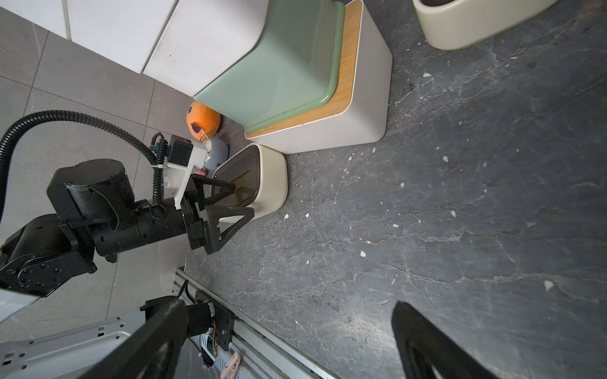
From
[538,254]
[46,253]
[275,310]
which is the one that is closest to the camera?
[538,254]

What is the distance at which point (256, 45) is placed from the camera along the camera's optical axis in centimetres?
18.4

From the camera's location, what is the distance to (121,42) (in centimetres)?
19.2

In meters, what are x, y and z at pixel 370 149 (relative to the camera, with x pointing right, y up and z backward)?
(0.111, 0.053, -0.300)

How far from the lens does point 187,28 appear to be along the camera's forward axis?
0.169m

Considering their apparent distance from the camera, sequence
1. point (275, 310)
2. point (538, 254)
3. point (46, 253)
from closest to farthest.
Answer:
point (538, 254) < point (46, 253) < point (275, 310)

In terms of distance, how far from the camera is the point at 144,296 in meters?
0.694

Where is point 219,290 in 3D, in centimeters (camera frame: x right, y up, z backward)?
(-18.1, -23.2, -52.8)

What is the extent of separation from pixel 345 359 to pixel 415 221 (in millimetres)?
191

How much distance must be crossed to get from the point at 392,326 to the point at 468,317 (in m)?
0.169

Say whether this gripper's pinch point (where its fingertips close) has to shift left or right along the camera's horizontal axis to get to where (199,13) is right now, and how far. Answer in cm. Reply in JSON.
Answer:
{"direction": "left", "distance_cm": 6.9}

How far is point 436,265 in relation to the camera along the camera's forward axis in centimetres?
22.6

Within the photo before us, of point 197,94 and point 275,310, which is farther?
point 275,310

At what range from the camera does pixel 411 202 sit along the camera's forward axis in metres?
0.253

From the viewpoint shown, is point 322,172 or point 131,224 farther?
point 322,172

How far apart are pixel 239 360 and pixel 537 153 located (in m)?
0.516

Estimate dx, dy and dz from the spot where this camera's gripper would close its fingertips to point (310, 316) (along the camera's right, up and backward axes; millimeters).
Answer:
(28, -130, -231)

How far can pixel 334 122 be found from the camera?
248mm

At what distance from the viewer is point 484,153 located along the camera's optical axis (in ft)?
0.701

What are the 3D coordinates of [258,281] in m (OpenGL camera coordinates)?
(-0.068, -0.171, -0.427)

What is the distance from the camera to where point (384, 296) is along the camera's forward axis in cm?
25.7

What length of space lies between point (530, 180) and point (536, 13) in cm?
14.2

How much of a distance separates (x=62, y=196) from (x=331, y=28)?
0.342 metres

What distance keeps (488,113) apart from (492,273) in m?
0.146

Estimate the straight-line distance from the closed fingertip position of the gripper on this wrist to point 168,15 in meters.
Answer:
0.205

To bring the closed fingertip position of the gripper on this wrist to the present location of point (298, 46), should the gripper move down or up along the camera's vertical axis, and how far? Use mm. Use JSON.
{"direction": "up", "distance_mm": 179}

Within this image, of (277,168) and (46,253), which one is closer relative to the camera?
(46,253)
